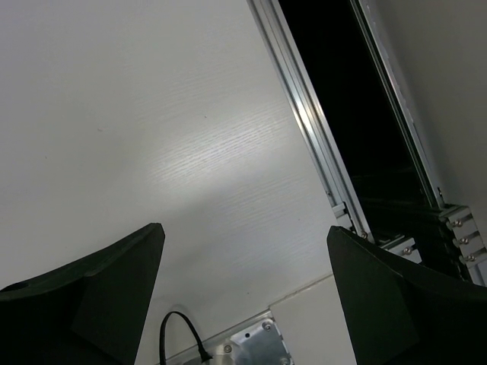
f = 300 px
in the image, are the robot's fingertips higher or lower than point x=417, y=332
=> higher
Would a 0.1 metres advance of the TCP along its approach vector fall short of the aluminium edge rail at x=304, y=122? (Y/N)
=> Y
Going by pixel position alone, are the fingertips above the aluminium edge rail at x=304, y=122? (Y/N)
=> N
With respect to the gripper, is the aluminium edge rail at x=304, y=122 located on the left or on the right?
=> right
